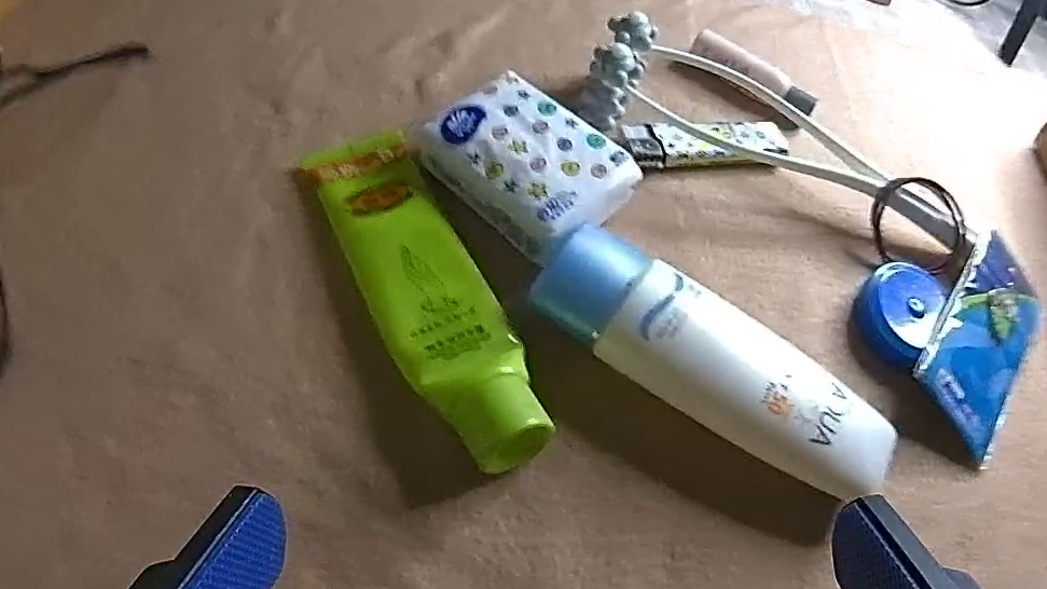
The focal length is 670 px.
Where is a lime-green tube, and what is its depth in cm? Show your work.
Location: (445, 329)
Edge pixels: (378, 330), (479, 273)
Size in pixels = sqrt((479 - 378)^2 + (330 - 273)^2) = 116 px
True size ≈ 4.2 cm
Distance = focal length * true size / size in pixels = 670 * 4.2 / 116 = 24.3 cm
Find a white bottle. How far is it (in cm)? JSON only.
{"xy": [637, 310], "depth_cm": 22.2}
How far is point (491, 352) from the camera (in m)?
0.22
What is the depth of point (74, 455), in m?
0.19
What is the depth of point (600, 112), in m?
0.29
